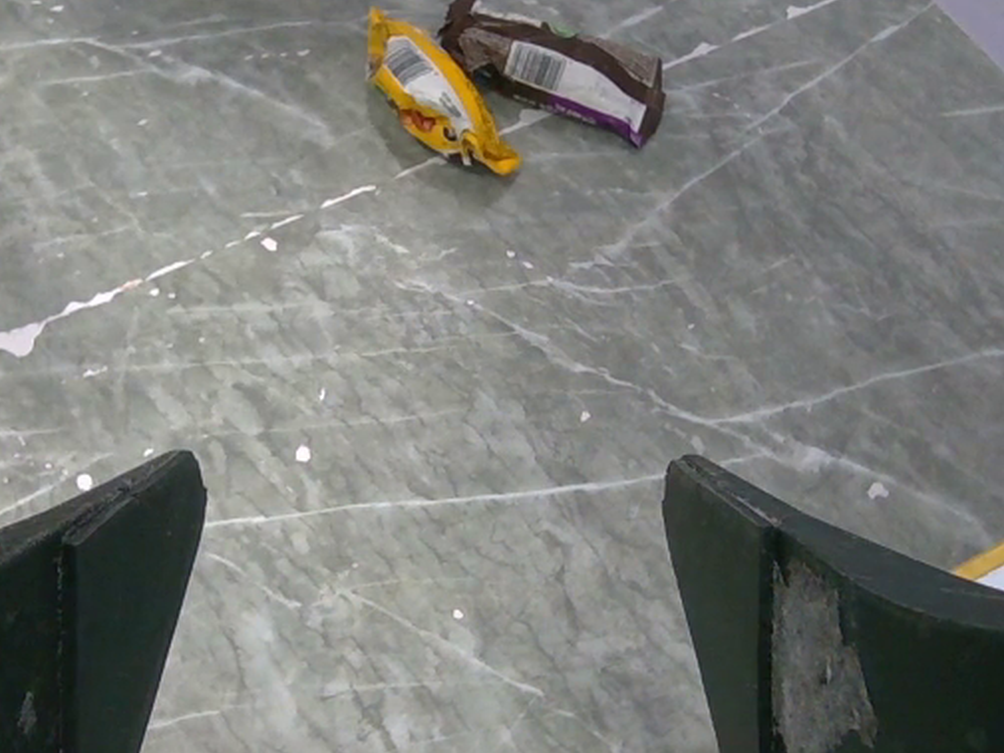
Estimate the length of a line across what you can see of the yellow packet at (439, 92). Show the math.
Physical size ≈ 4.0 cm
Endpoints: (401, 122), (464, 74)
Size in pixels = sqrt((464 - 401)^2 + (122 - 74)^2) = 79 px
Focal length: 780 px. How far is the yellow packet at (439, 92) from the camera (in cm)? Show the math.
Distance = focal length * physical size / size in pixels = 780 * 4.0 / 79 = 39.5 cm
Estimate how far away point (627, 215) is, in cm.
41.5
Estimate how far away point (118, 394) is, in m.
0.357
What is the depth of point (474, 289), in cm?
39.1
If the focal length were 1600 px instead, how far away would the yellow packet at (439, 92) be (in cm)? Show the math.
Distance = focal length * physical size / size in pixels = 1600 * 4.0 / 79 = 81.0 cm
